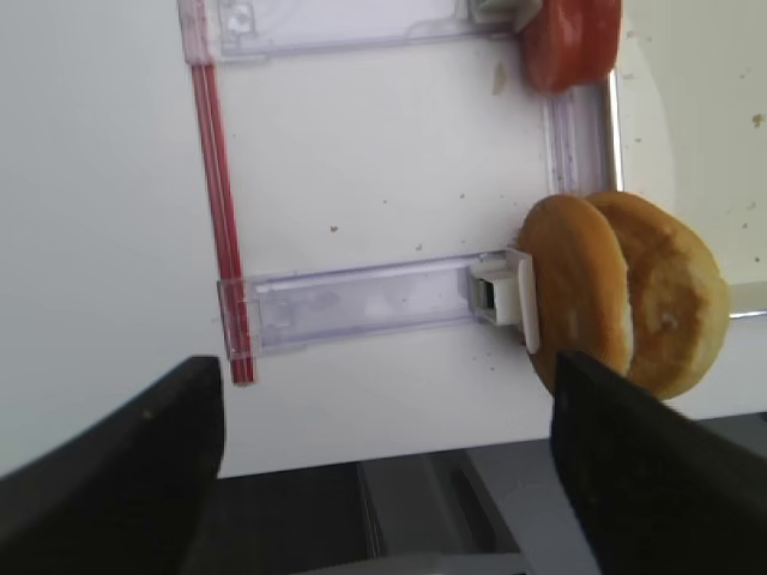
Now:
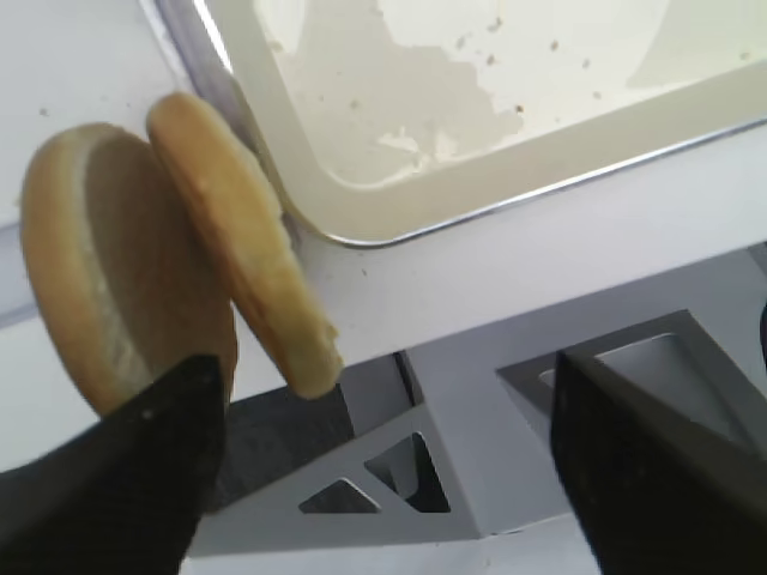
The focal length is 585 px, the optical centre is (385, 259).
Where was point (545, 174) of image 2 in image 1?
out of view
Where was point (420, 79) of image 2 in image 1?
[701, 225]
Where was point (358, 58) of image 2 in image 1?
[667, 204]
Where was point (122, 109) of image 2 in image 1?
[511, 206]
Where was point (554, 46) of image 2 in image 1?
out of view
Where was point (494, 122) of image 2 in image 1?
[740, 263]
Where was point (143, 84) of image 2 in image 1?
[530, 192]
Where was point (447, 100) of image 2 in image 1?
[714, 242]
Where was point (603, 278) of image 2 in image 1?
out of view
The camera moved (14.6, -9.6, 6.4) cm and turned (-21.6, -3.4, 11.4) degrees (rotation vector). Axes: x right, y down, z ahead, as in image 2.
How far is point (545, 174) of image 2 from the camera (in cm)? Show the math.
Same point in image 1: out of view, so can't triangulate
Depth by eye: about 18.7 cm
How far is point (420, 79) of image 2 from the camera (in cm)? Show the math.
Same point in image 1: (701, 225)
Lens distortion: small
With the camera's turn undone = (701, 225) rotated by (21.6, 3.4, -11.4) degrees = (752, -98)
Parallax in x = 752 - 420 = 332 px
Pixels from centre = 752 - 385 = 367 px
Depth = (focal length * move right - pixels from centre * move ahead) / parallax = (585 * 14.6 - 367 * 6.4) / 332 = (8541 - 2348.8) / 332 = 6192.2 / 332 = 18.7 cm
